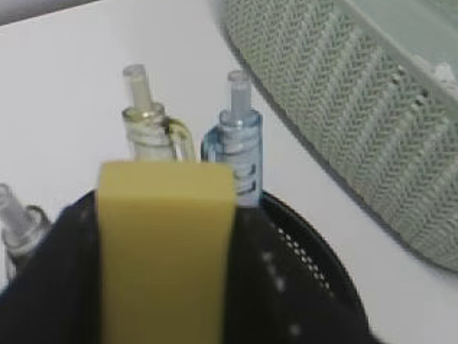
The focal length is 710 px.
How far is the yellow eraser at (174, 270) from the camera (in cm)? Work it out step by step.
True size ≈ 1.8 cm
Edge pixels: (101, 270), (226, 270)
Apparent size = 226 - 101 = 125 px
Depth = focal length · true size / apparent size = 710 · 1.8 / 125 = 10.2 cm
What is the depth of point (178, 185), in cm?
10.2
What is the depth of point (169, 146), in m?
0.166
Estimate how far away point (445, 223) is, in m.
0.266
